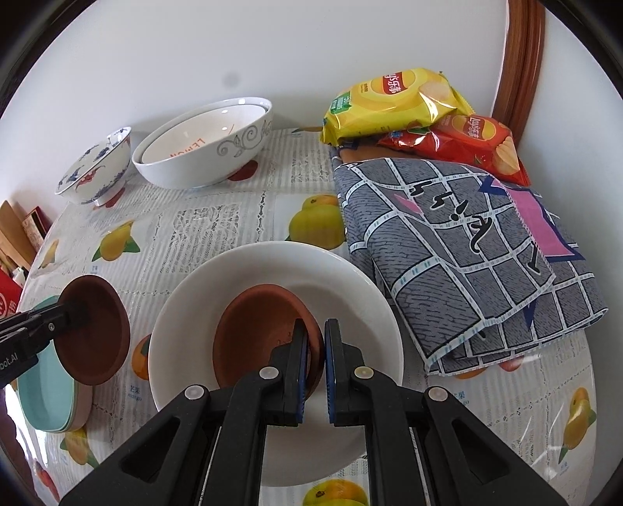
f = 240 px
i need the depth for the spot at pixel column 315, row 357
10.2 cm from the camera.
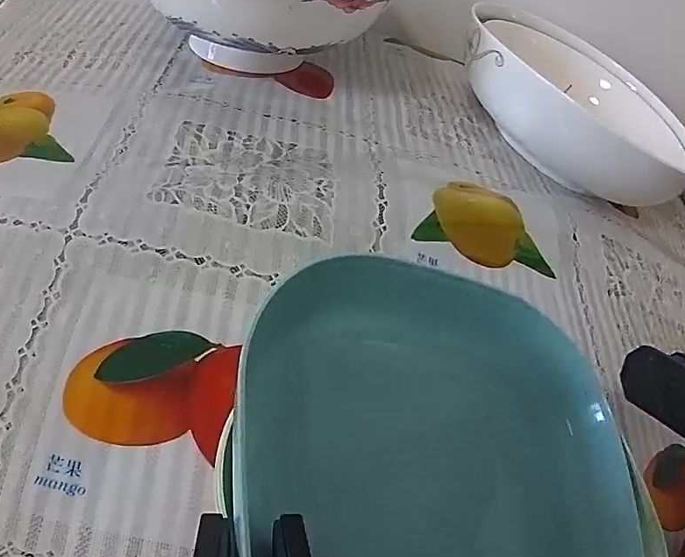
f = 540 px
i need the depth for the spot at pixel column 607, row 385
24.3 cm from the camera.
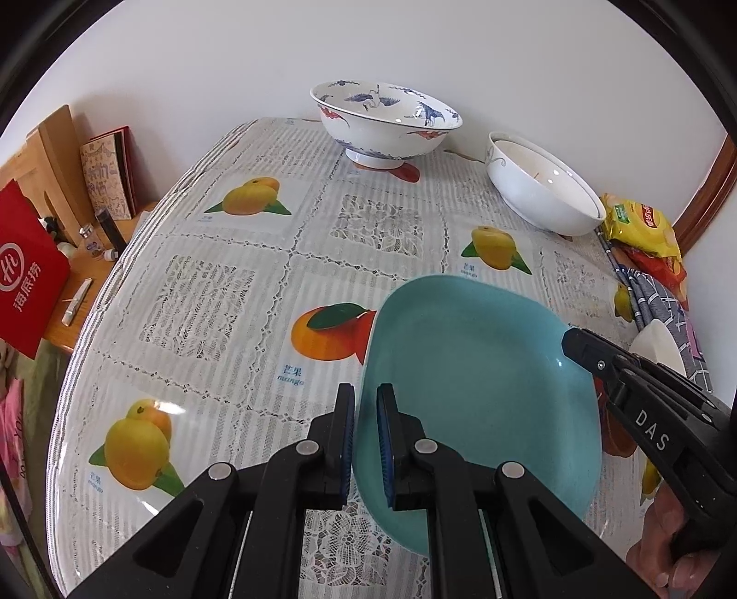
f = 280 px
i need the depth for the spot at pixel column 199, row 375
15.9 cm from the camera.
